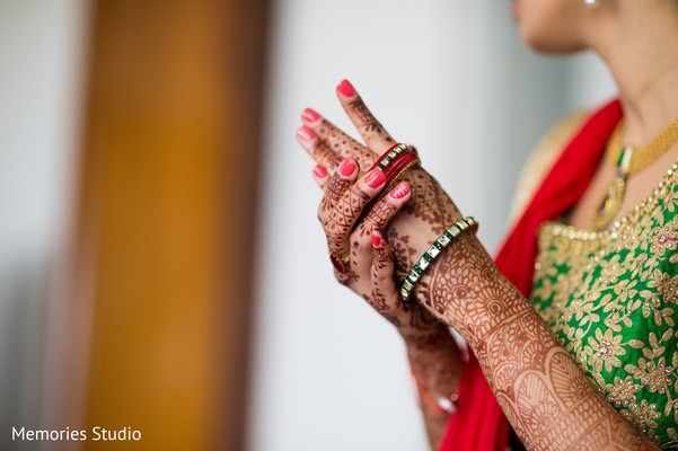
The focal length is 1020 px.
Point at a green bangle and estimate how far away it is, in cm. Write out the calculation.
Pixel: (436, 253)
Opposite edges: (401, 297), (469, 217)
Apparent size = sqrt((469 - 401)^2 + (297 - 217)^2) = 105 px
True size: about 6.4 cm
Distance = focal length * true size / apparent size = 1020 * 6.4 / 105 = 62.2 cm
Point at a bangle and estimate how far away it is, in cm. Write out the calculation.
Pixel: (390, 171)
Opposite edges: (353, 228), (407, 144)
Apparent size = sqrt((407 - 353)^2 + (228 - 144)^2) = 100 px
True size: about 6.0 cm
Distance = focal length * true size / apparent size = 1020 * 6.0 / 100 = 61.2 cm
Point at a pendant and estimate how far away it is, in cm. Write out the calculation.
Pixel: (614, 192)
Opposite edges: (599, 230), (631, 147)
Apparent size = sqrt((631 - 599)^2 + (230 - 147)^2) = 89 px
True size: about 6.5 cm
Distance = focal length * true size / apparent size = 1020 * 6.5 / 89 = 74.5 cm
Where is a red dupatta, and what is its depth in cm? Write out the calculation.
Pixel: (518, 270)
Opposite edges: (457, 449), (616, 100)
Apparent size = sqrt((616 - 457)^2 + (449 - 100)^2) = 384 px
True size: about 29.3 cm
Distance = focal length * true size / apparent size = 1020 * 29.3 / 384 = 77.8 cm
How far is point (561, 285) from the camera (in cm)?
73.2
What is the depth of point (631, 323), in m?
0.633
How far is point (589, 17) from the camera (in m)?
0.744
